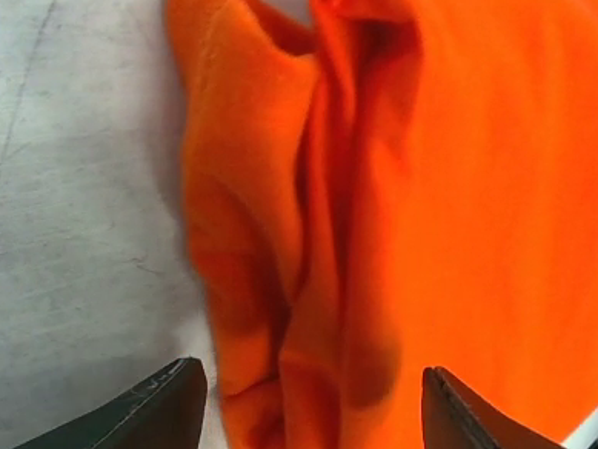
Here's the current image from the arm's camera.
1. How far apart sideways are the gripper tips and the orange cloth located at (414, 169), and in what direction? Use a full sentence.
The horizontal offset in the image from the tool tip to the orange cloth is 2.3 centimetres to the right.
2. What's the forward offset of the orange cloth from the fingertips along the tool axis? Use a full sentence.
Ignoring sideways offset, the orange cloth is ahead of the fingertips along the gripper's pointing direction by 2.7 centimetres.
